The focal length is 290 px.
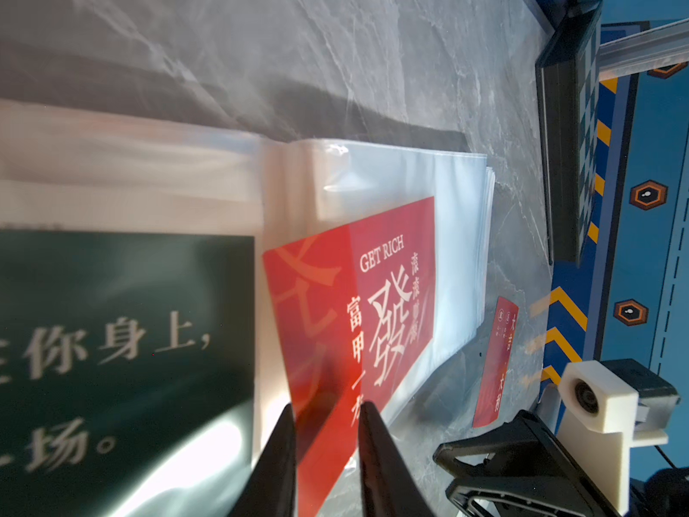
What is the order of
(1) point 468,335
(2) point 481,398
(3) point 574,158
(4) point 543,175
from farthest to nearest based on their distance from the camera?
(4) point 543,175, (3) point 574,158, (2) point 481,398, (1) point 468,335

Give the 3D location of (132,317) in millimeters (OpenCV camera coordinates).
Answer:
(-57, 15, 75)

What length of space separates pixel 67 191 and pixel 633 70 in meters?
0.752

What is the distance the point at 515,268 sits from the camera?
38.3 cm

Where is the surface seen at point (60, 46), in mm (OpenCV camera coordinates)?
(-75, -53, 72)

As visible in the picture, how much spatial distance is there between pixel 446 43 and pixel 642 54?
52.1 cm

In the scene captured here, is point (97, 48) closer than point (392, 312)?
Yes

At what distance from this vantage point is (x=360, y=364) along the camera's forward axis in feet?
0.386

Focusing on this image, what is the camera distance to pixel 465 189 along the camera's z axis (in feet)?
0.704

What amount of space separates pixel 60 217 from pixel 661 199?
745mm

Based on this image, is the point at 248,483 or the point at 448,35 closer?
the point at 248,483

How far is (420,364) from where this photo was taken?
0.190 metres

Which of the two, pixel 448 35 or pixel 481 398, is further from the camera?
pixel 481 398

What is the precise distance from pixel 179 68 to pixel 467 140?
222mm

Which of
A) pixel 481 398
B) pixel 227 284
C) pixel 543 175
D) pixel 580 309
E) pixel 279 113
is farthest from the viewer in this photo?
pixel 580 309

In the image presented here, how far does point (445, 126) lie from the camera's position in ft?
0.715

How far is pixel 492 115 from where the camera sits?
10.86 inches

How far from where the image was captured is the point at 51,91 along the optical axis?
0.072 m

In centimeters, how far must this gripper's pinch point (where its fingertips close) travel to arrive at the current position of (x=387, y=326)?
4.9

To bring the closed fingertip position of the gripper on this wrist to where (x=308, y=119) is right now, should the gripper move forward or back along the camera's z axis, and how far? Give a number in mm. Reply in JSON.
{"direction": "forward", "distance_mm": 35}

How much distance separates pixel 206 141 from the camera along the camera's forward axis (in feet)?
0.290

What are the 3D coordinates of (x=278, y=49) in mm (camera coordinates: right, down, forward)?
(-27, -80, 117)

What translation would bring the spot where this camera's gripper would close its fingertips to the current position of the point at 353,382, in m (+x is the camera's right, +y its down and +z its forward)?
(0.007, -0.004, 0.017)

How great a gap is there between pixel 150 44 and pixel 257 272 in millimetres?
75

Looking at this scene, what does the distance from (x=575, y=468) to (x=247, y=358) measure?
255 millimetres

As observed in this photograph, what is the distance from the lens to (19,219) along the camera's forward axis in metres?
0.059

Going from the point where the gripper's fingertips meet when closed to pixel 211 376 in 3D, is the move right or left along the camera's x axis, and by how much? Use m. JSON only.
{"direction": "left", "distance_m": 0.039}
